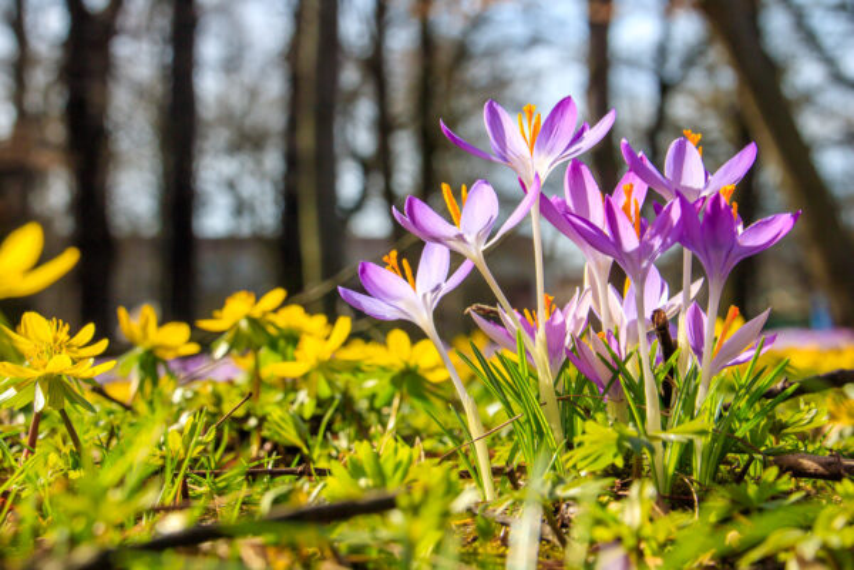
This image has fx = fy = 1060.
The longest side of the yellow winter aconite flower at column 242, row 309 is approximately 0.036 meters.
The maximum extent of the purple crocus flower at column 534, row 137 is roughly 0.043 meters.
